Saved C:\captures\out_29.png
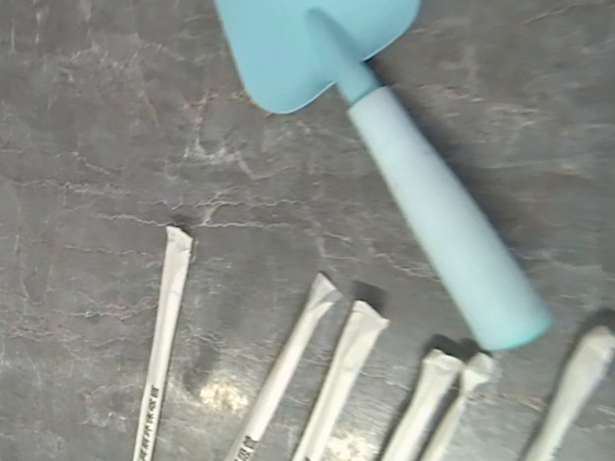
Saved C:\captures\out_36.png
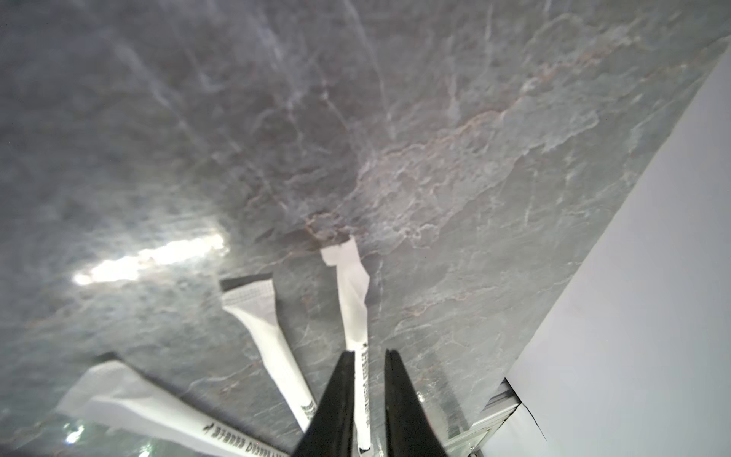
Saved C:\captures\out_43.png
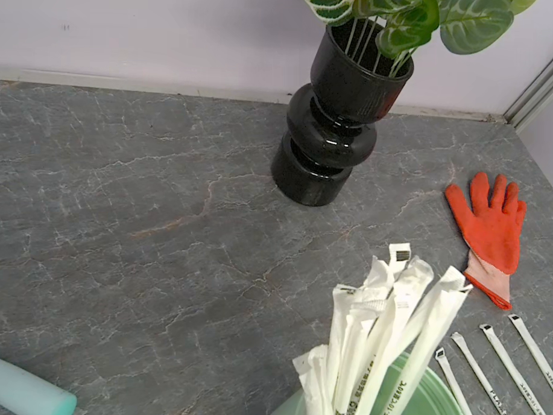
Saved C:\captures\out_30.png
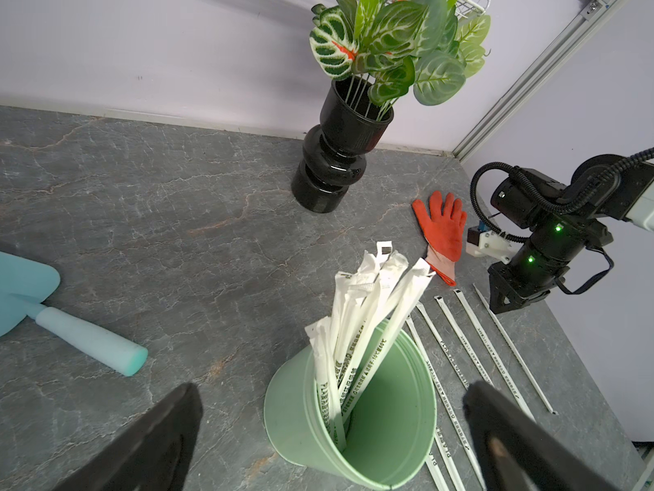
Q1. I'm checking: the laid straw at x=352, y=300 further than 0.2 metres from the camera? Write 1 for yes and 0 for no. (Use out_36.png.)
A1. 0

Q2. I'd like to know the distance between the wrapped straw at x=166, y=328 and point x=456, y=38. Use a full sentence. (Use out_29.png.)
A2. A string stretched from the wrapped straw at x=166, y=328 to point x=456, y=38 would measure 0.176 metres.

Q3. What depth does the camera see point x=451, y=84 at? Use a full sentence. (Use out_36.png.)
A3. From where the picture was taken, point x=451, y=84 is about 0.057 metres away.

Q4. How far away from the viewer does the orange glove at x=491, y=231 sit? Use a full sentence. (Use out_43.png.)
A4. The orange glove at x=491, y=231 sits 0.549 metres from the camera.

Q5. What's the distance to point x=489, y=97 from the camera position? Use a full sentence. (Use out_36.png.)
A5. The estimated depth of point x=489, y=97 from the camera is 0.062 metres.

